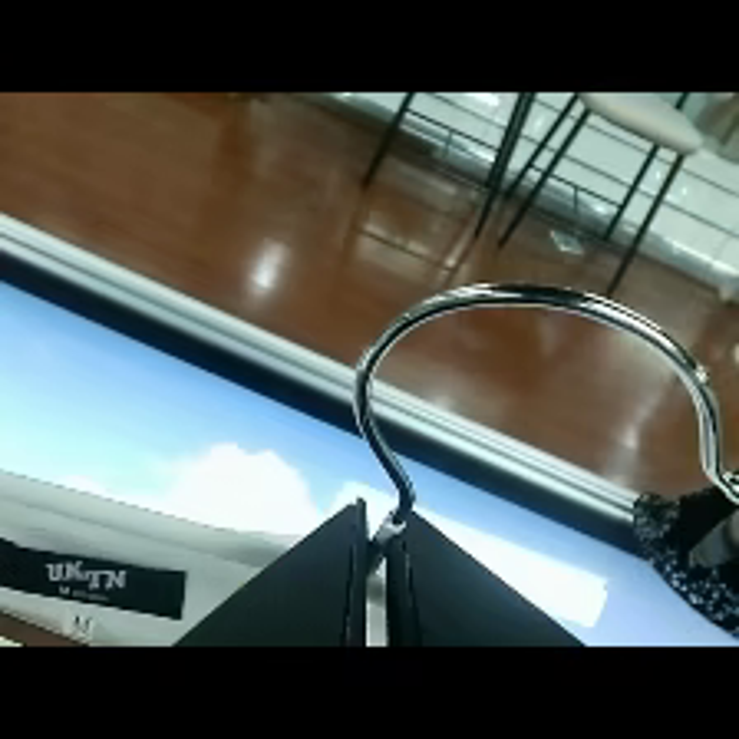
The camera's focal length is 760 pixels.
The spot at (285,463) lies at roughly 85 centimetres from the camera.
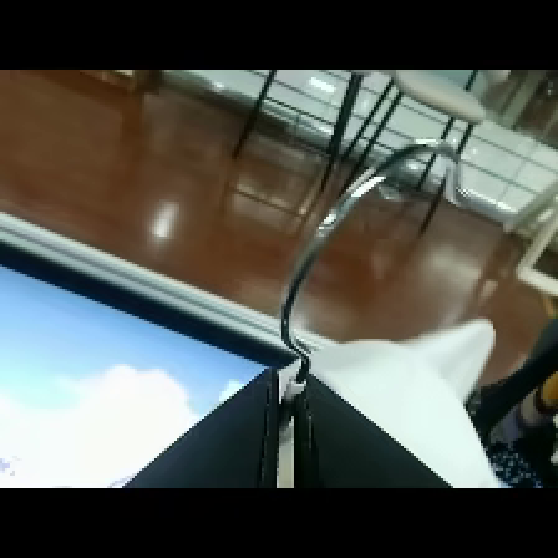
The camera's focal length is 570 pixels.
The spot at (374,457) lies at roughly 12 centimetres from the camera.
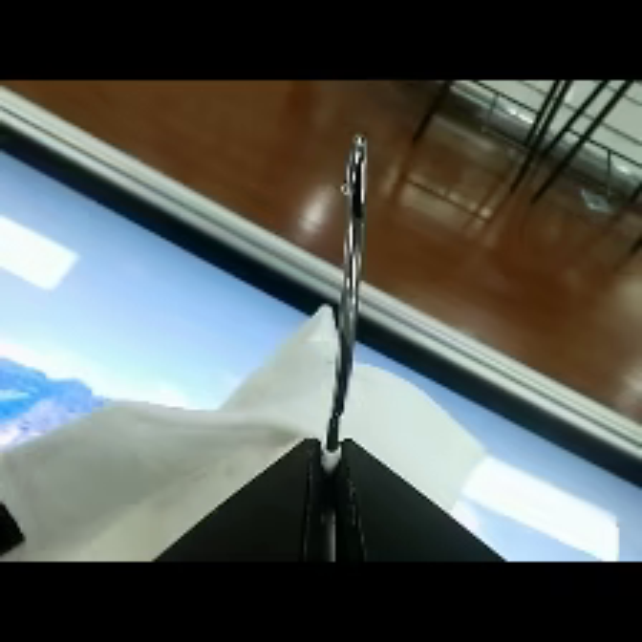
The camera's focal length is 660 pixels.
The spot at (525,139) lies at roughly 334 centimetres from the camera.
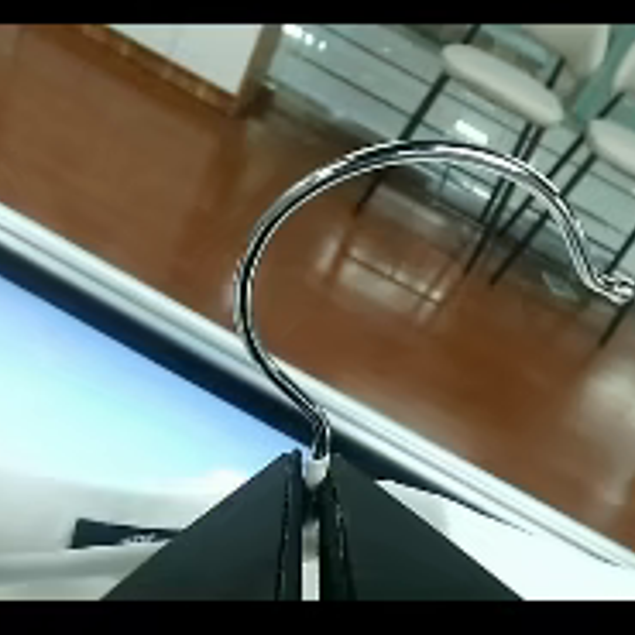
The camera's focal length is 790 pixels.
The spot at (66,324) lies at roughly 86 centimetres from the camera.
